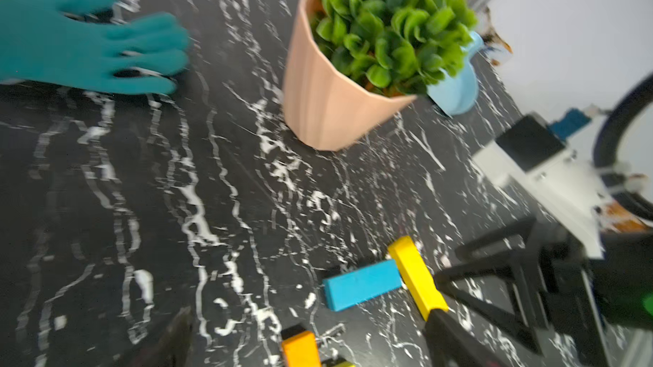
<question>Moving forward 9 centimeters along where it's aimed, does the hand stay short of the glove?
A. No
B. Yes</question>
<answer>B.</answer>
<question>Distance of the yellow bar located at (416, 275) from the lens?
A. 27.9 centimeters
B. 18.8 centimeters</question>
<answer>A.</answer>
<question>How far must the end effector travel sideways and vertically to aim directly at the glove?
A. right by 23.9 centimeters, up by 9.8 centimeters
B. left by 23.9 centimeters, up by 9.8 centimeters
C. left by 23.9 centimeters, down by 9.8 centimeters
D. right by 23.9 centimeters, down by 9.8 centimeters</question>
<answer>B.</answer>
<question>What lateral correction lines the TCP up with the yellow bar located at (416, 275)?
A. right by 12.1 centimeters
B. left by 12.1 centimeters</question>
<answer>A.</answer>
